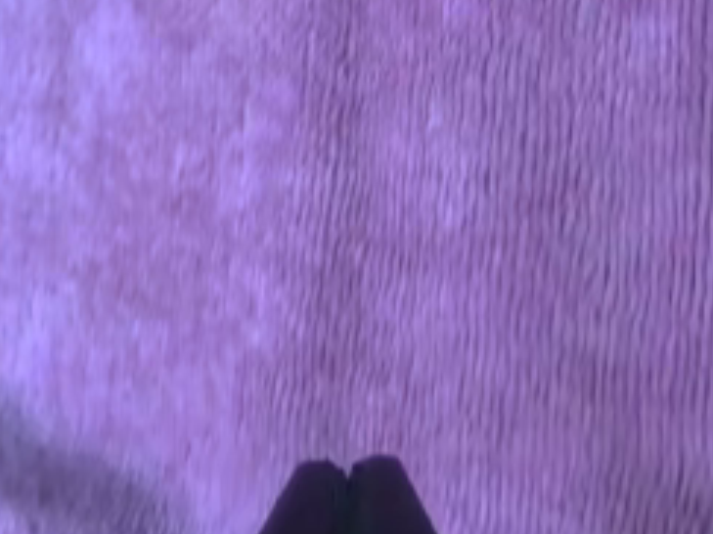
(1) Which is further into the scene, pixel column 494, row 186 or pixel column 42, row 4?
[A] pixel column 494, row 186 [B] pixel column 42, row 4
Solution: B
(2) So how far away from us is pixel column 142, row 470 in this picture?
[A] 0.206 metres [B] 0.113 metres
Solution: A
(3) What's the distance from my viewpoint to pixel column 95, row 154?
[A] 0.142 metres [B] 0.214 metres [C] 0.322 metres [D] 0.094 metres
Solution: B
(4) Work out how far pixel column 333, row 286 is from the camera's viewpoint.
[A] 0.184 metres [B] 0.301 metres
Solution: A
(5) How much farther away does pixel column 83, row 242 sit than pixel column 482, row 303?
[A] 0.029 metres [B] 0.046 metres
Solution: B
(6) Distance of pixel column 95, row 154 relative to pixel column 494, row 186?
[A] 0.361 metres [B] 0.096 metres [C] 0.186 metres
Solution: B
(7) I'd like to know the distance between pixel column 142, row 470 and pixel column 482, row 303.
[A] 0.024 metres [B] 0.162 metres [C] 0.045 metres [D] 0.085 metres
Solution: D
